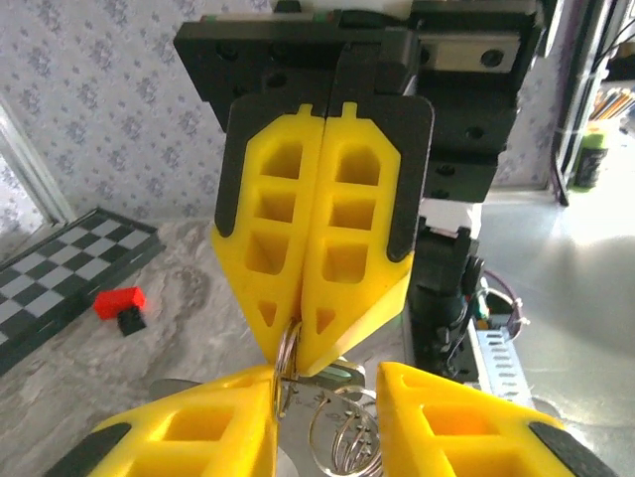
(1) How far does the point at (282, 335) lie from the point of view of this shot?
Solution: Around 0.092 m.
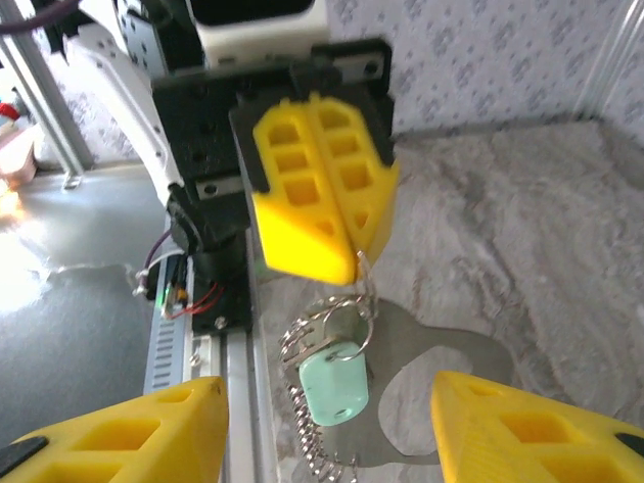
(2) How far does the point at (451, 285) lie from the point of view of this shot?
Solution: Around 0.509 m.
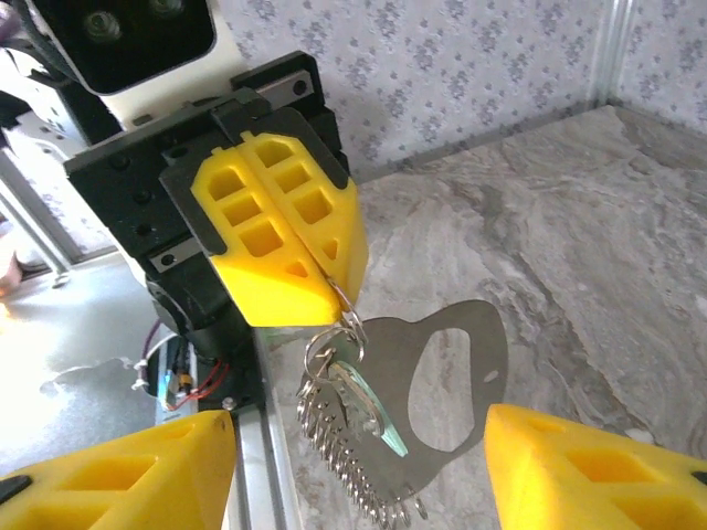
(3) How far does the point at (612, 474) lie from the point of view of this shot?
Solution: Around 0.072 m.
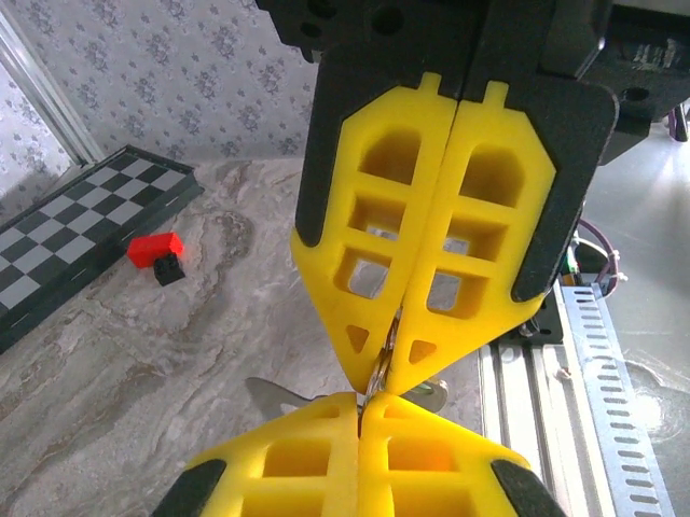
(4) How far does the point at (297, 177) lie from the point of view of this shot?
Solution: Around 0.658 m.
